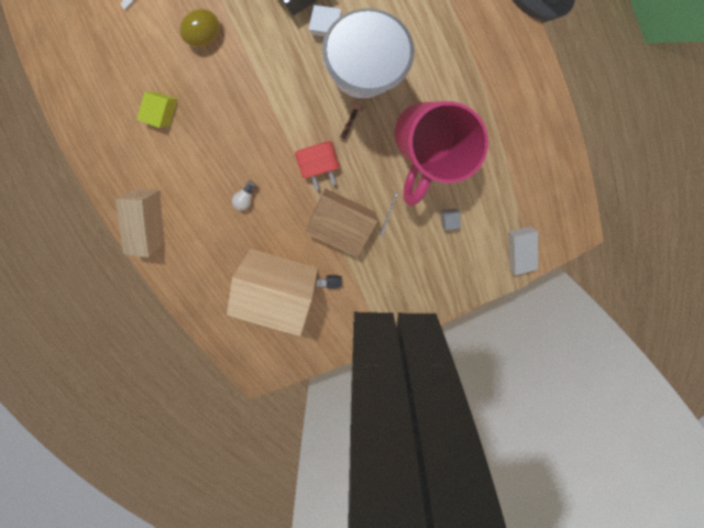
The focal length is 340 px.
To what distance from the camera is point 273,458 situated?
77.92 inches

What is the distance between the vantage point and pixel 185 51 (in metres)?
0.297

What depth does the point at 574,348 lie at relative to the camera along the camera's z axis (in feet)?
1.574

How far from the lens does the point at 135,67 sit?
0.300 metres

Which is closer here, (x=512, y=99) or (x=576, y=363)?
(x=512, y=99)

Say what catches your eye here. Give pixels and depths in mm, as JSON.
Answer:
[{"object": "plug", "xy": [317, 161], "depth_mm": 339}, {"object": "can", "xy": [367, 52], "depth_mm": 206}, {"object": "cube", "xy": [450, 219], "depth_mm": 370}, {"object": "mug", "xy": [440, 144], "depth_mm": 347}, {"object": "block", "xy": [341, 222], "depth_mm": 357}, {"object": "bolt", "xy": [351, 119], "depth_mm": 331}]

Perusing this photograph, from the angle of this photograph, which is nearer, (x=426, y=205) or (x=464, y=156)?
(x=464, y=156)

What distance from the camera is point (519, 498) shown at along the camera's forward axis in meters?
0.335

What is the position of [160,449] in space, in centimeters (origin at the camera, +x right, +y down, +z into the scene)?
(-144.7, 139.7, 202.6)

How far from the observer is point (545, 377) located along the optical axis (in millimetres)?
471

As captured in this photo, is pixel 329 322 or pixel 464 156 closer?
pixel 464 156

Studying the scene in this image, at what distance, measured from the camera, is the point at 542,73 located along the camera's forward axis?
0.308 m

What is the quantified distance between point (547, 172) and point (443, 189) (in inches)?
5.43

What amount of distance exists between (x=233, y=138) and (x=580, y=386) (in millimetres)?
587

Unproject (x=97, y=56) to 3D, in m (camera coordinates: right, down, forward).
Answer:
(-0.318, -0.259, 0.286)

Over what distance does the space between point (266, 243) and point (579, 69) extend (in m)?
1.362

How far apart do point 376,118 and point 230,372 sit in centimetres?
42.3

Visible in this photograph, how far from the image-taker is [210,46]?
298 millimetres
